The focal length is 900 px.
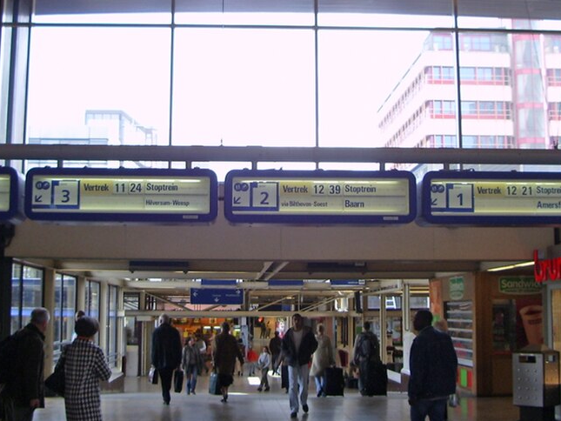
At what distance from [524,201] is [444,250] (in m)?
5.31

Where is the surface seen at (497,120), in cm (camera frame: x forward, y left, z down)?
(1516, -364, -151)

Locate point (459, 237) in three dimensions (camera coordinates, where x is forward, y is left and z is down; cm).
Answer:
(1462, -288, 43)

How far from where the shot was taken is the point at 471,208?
9204 mm

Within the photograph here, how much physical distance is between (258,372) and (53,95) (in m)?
20.7

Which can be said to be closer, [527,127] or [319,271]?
[527,127]

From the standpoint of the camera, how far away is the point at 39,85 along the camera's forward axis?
15.0m

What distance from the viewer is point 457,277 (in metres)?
18.8

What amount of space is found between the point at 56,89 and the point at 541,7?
8488 millimetres

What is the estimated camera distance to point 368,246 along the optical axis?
47.3 feet

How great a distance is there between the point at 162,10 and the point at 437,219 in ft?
25.8

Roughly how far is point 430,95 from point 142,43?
498 centimetres

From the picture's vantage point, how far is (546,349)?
43.4ft

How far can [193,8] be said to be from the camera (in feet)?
50.1

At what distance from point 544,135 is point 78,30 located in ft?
26.3

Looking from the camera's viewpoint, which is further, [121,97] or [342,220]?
[121,97]

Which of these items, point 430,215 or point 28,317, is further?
point 28,317

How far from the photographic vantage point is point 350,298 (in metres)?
31.7

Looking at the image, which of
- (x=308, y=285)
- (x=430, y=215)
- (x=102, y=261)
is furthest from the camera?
(x=308, y=285)

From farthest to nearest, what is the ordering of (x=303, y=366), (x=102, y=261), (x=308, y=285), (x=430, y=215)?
(x=308, y=285), (x=102, y=261), (x=303, y=366), (x=430, y=215)

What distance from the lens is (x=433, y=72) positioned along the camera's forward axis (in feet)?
50.6

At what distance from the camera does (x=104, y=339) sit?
81.1 feet

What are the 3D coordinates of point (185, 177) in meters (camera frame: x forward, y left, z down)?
(9.09, 0.96, -0.33)
